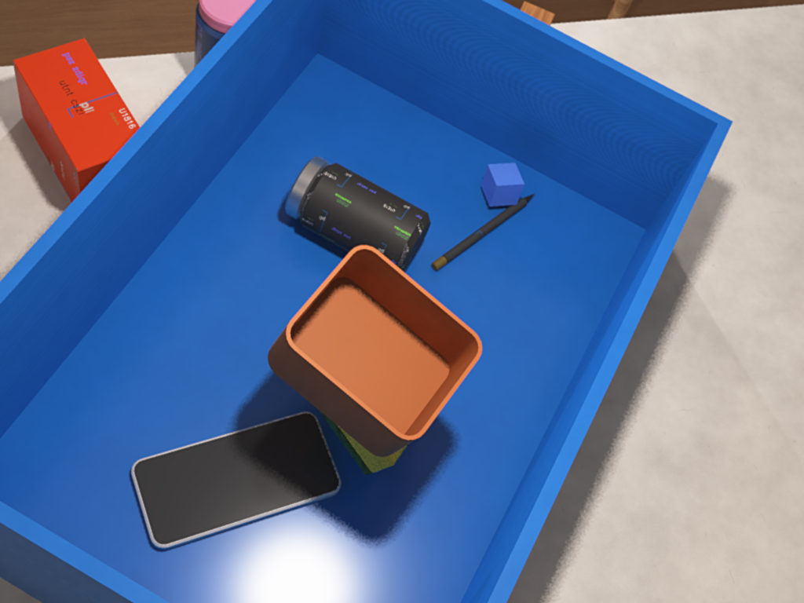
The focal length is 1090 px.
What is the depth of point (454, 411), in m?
0.941
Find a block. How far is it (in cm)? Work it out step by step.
Pixel: (502, 184)
Endpoints: (501, 163), (504, 205)
Span in the image = √((504 − 501)² + (205 − 163)²) = 42 px
Actual span ≈ 4.0 cm
Depth = focal length × actual span / span in the image = 1090 × 4.0 / 42 = 103.8 cm
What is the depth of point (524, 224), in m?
1.055
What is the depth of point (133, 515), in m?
0.844
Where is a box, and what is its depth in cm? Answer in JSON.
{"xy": [73, 111], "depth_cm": 93.0}
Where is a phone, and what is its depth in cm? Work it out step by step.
Pixel: (234, 480)
Endpoints: (141, 508), (328, 448)
Span in the image = √((328 − 141)² + (508 − 448)²) = 196 px
Actual span ≈ 15.5 cm
Depth = focal length × actual span / span in the image = 1090 × 15.5 / 196 = 86.2 cm
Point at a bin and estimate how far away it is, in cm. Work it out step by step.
Pixel: (375, 352)
Endpoints: (325, 415), (427, 292)
Span in the image = √((427 − 325)² + (415 − 292)²) = 160 px
Actual span ≈ 11.9 cm
Depth = focal length × actual span / span in the image = 1090 × 11.9 / 160 = 81.1 cm
